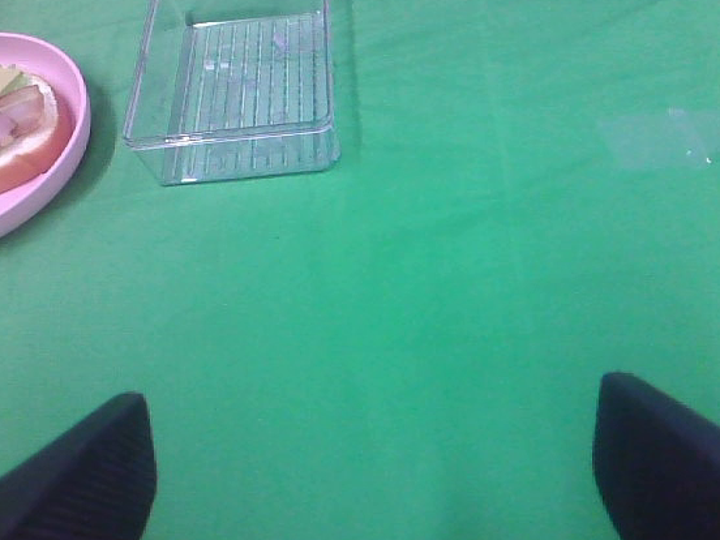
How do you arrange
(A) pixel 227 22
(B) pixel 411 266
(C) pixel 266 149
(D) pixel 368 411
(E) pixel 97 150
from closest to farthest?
1. (D) pixel 368 411
2. (B) pixel 411 266
3. (C) pixel 266 149
4. (E) pixel 97 150
5. (A) pixel 227 22

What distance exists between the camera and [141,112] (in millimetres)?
442

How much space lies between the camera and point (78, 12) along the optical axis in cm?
56.0

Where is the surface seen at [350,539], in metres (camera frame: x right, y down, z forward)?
(-0.005, 0.127, 0.312)

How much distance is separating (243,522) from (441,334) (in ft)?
0.461

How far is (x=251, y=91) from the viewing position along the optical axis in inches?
19.16

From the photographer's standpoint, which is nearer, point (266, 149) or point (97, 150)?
point (266, 149)

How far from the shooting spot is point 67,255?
1.370 feet

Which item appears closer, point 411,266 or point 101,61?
point 411,266

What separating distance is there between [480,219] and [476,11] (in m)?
0.209

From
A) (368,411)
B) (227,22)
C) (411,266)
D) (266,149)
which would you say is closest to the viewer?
(368,411)

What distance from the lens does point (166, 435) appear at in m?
0.347

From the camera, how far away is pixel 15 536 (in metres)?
0.077

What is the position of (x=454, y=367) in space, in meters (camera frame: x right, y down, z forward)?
(0.051, 0.052, 0.353)

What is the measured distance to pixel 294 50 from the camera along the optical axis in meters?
0.510

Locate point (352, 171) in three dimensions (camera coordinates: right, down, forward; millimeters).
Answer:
(-5, -66, 436)

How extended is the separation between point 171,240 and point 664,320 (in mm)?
296

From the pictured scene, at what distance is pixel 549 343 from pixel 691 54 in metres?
0.263

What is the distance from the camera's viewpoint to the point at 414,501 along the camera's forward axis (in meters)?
0.318

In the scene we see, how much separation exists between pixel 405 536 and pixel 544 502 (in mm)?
68

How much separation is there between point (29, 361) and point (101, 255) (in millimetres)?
77

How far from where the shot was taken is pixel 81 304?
0.396 m
